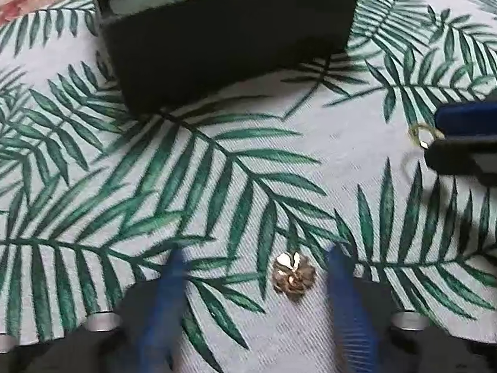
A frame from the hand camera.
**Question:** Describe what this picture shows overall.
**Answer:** A table is covered with a white cloth printed with green palm-like leaves. A small gold-coloured, flower-like ornament lies between two blurry blue-and-black gripper fingers, and a black box sits toward the back. At the right edge there is part of a dark object with some blue on it, next to a small gold-coloured ring shape.

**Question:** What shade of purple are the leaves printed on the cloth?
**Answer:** The leaves printed on the cloth are green, not purple.

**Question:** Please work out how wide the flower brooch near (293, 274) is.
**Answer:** Somewhere near 0.016 meters.

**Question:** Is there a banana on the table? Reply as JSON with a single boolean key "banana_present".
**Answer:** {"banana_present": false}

